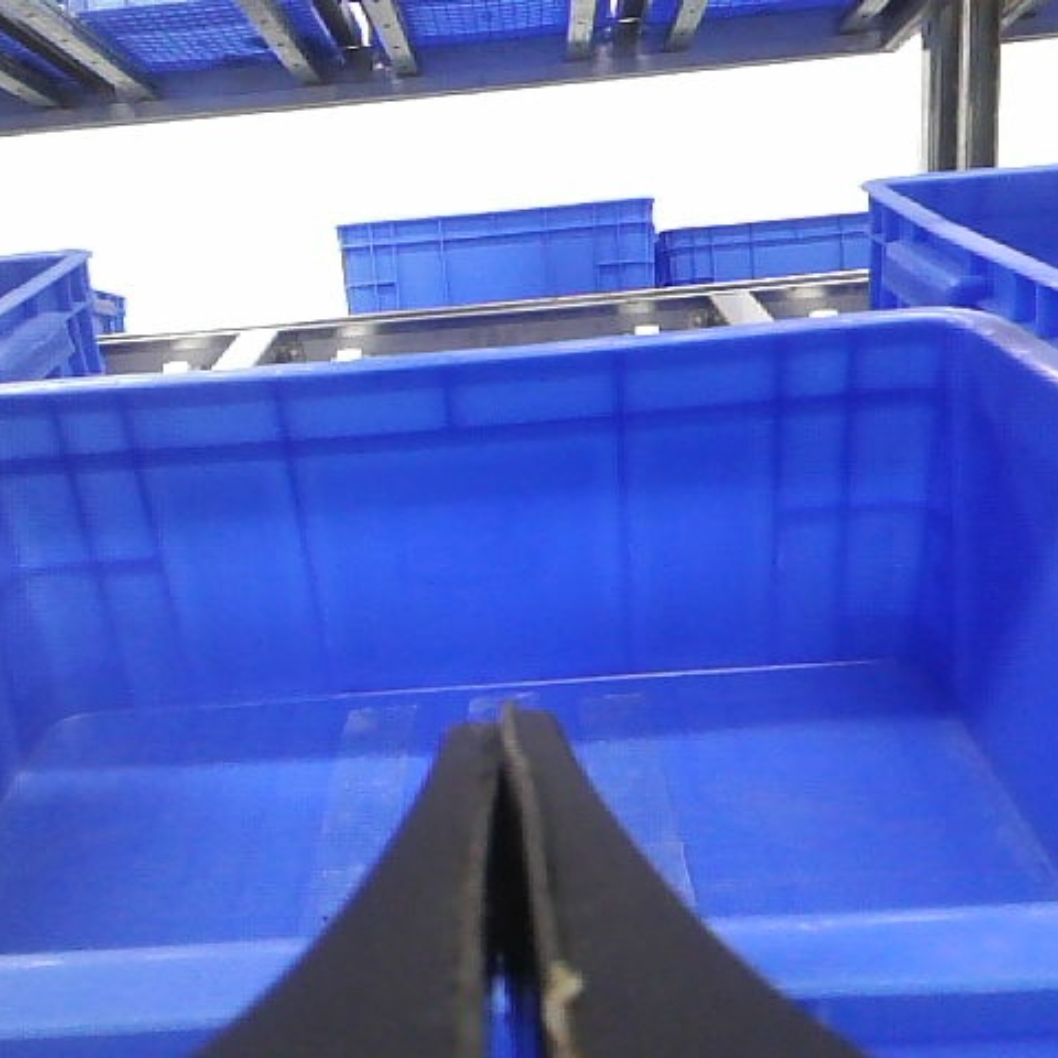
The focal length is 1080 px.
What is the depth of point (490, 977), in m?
0.080
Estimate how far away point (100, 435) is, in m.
0.453
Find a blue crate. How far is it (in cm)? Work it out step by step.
Position in the image: (587, 247)
Edges: (343, 270), (653, 242)
Size in pixels = √((653 - 343)² + (270 - 242)²) = 311 px
Real size ≈ 42.2 cm
Distance from the camera = focal length · real size / size in pixels = 1080 · 42.2 / 311 = 146.5 cm
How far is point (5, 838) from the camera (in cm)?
43.6
